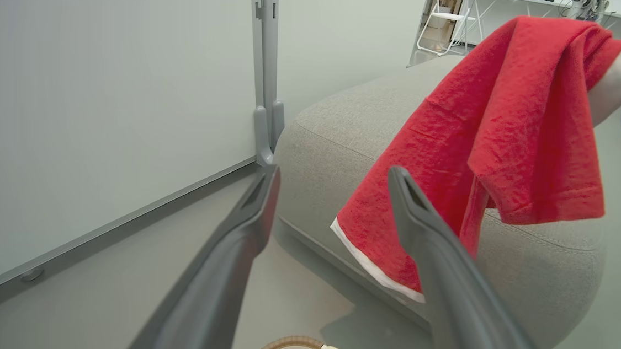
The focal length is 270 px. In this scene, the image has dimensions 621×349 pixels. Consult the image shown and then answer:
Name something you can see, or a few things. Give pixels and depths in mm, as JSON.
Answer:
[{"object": "folding chair", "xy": [447, 14], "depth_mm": 2713}, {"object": "hanging garment", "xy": [503, 124], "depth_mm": 156}]

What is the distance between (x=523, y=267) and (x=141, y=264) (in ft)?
2.29

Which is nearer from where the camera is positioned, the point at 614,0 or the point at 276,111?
the point at 276,111

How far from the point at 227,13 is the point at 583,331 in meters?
1.03

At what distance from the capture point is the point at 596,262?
300 mm

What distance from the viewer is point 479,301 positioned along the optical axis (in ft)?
0.20

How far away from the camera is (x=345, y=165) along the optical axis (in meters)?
0.44

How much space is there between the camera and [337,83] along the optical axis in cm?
98.6

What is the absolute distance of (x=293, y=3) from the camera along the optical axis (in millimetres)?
685

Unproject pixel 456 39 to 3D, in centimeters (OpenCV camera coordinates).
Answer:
(183.1, -169.6, 314.8)

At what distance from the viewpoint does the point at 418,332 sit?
1.731 ft

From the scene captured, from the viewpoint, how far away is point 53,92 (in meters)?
0.42

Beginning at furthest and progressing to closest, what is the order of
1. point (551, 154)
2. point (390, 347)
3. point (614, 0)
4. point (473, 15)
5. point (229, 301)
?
point (473, 15) → point (614, 0) → point (390, 347) → point (551, 154) → point (229, 301)

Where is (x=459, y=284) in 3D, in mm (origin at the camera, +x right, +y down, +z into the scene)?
(37, 27, 65)

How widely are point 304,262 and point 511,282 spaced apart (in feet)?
1.37

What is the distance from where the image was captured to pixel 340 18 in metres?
0.83

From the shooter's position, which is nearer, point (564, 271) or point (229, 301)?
point (229, 301)

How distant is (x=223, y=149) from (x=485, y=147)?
2.207ft
